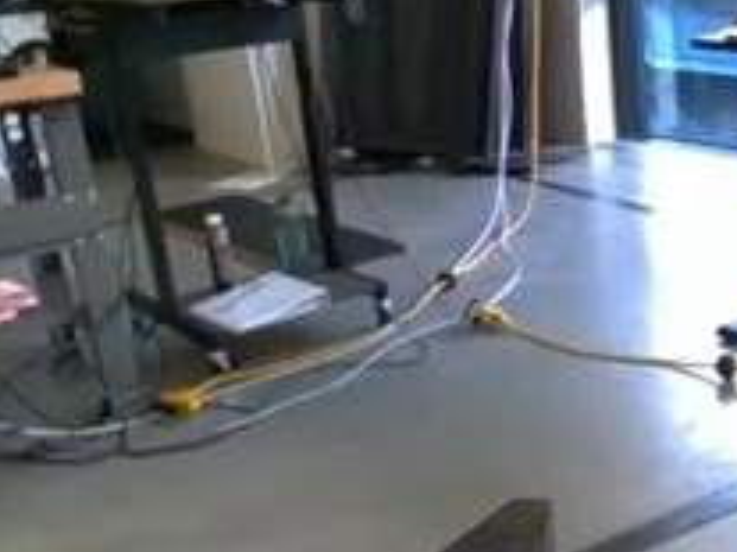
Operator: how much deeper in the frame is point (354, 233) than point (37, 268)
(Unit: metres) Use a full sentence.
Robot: Along the optical axis, point (354, 233) lies beyond point (37, 268) by 0.75m.
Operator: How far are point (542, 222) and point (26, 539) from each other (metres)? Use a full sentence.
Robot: Going straight from point (542, 222) to point (26, 539) covers 2.26m.
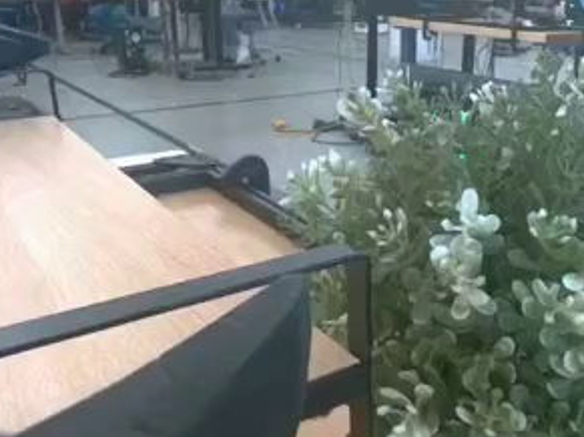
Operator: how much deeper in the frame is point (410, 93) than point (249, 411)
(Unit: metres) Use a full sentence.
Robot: Along the optical axis, point (410, 93) lies beyond point (249, 411) by 0.16m.
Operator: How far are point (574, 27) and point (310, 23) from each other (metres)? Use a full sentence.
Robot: Going straight from point (574, 27) to point (310, 23) covers 1.92m.
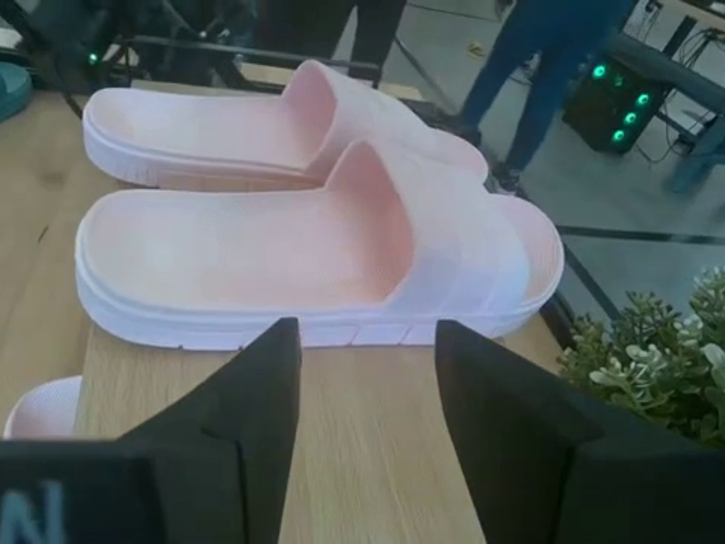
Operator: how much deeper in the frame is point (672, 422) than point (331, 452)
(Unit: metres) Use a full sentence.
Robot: Along the optical axis, point (672, 422) lies beyond point (331, 452) by 0.03m.
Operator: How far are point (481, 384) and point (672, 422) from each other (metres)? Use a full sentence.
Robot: Going straight from point (481, 384) to point (672, 422) covers 0.18m.
